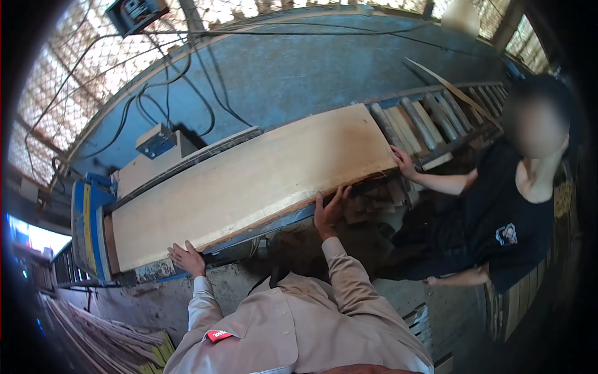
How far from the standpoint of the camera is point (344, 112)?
736 mm

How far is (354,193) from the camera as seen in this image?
669 mm

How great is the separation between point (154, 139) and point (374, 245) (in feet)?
5.40

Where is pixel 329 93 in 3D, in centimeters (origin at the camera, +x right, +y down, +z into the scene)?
(21.5, -70.8, 129.0)

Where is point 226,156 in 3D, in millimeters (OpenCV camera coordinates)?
(-288, -125, 699)

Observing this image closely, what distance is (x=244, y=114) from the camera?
1197 mm

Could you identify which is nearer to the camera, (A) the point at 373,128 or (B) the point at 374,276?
(A) the point at 373,128

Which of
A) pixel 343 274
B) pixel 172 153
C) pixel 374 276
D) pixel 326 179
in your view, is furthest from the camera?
pixel 374 276

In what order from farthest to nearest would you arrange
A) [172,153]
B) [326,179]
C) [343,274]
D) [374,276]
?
1. [374,276]
2. [172,153]
3. [326,179]
4. [343,274]

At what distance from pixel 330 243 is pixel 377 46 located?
1.20m

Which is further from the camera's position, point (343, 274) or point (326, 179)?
point (326, 179)

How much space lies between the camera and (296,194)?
2.143 ft

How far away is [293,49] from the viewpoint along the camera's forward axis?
826 millimetres

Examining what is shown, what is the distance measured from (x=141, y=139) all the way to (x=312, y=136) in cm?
81.5

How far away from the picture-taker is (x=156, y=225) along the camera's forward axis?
65.3 cm

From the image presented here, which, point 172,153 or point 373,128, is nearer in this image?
point 373,128

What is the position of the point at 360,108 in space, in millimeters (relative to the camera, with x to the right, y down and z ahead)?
(257, -343, 739)

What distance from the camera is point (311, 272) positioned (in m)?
1.31

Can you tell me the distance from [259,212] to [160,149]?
0.62 metres

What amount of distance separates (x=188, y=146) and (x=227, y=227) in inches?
21.07

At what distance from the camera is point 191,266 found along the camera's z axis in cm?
56.6

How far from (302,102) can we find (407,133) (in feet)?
2.50

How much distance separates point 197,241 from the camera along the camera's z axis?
24.50 inches
